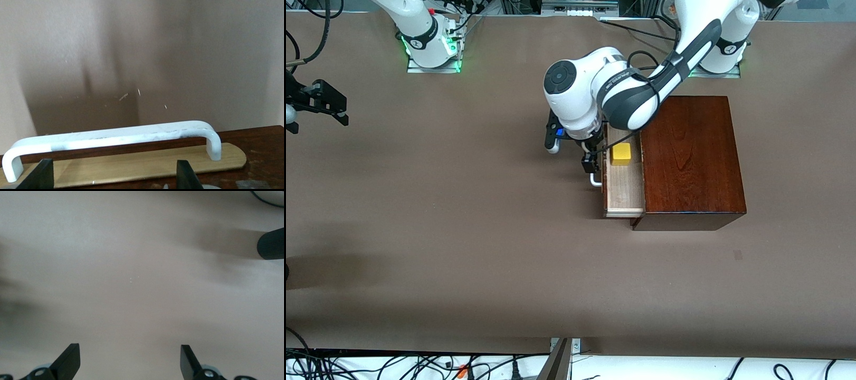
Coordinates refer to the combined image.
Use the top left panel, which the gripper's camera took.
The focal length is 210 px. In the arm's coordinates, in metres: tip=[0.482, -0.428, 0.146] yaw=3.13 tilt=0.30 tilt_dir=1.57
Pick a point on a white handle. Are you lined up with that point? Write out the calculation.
White handle: at (111, 141)
Going straight down, the gripper lands at: (120, 89)
Error right in the picture: about -0.003 m
Error up in the picture: about 0.015 m (measured in the arm's xy plane; from this camera angle, the point appears below the landing spot)
Picture right, in the arm's axes = (cos(yaw), sin(yaw)) = (cos(3.13), sin(3.13)) = (-1.000, 0.012)
Picture up, in the arm's axes = (-sin(yaw), cos(yaw)) = (-0.012, -1.000)
Move = error right * picture right + error up * picture up = -0.003 * (-1.000, 0.012) + 0.015 * (-0.012, -1.000) = (0.003, -0.015) m
Target = tip + move = (0.482, -0.428) + (0.003, -0.015) = (0.485, -0.443) m
Length of the move = sqrt(0.003^2 + (-0.015)^2) = 0.015 m
Lined up (within 0.02 m)? 0.015 < 0.02, so yes
